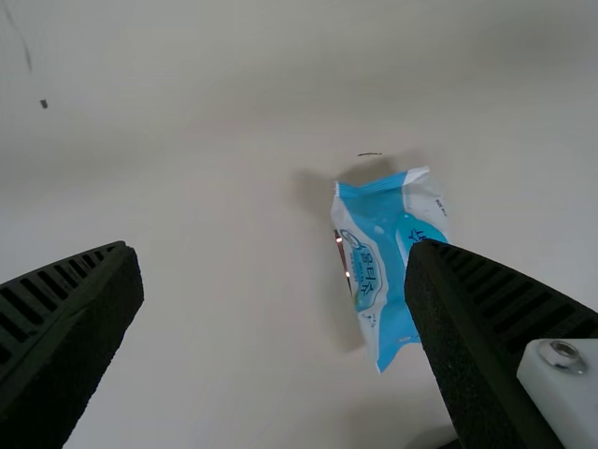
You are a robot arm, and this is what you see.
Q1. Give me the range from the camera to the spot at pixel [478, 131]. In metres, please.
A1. Approx. 0.35 m.

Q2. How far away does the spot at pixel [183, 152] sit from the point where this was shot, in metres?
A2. Approx. 0.28 m.

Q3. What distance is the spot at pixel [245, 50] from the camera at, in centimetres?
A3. Approx. 30 cm.

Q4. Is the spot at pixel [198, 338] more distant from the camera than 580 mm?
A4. No.

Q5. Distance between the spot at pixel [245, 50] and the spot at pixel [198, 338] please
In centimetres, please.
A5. Approx. 23 cm.

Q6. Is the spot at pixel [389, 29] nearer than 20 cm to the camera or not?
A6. No.

